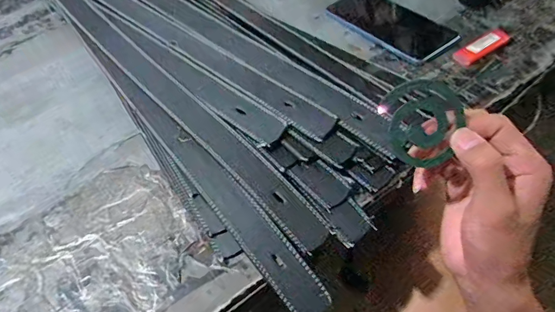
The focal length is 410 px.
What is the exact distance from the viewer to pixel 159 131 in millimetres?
398

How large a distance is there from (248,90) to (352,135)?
11.8cm

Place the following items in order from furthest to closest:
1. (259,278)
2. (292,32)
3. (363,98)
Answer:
(292,32), (363,98), (259,278)

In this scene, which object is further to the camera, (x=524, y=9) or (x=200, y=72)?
(x=524, y=9)

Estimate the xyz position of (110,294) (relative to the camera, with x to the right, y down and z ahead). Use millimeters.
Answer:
(-131, 109, 319)

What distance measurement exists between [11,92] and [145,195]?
0.846 ft

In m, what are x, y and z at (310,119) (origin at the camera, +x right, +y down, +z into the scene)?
(0.031, -0.034, 0.380)

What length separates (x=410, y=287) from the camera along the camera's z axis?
0.447 meters

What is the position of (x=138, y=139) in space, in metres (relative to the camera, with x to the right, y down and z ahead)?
(-0.145, -0.017, 0.423)

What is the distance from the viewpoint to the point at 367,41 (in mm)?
494

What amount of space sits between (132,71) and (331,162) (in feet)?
0.818

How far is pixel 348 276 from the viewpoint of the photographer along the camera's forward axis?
0.471m

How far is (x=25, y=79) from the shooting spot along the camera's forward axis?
50.5 centimetres

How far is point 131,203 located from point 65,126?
5.59 inches

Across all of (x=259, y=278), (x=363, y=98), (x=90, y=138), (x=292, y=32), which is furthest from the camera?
(x=292, y=32)

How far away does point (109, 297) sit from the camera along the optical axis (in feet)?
1.043

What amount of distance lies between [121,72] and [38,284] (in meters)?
0.235

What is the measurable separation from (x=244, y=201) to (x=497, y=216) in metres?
0.189

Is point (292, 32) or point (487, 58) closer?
point (487, 58)

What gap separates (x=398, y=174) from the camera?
1.163 ft

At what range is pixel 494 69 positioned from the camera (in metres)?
0.424

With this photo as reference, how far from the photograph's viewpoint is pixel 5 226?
0.369 m

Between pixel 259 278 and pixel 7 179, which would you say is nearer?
pixel 259 278
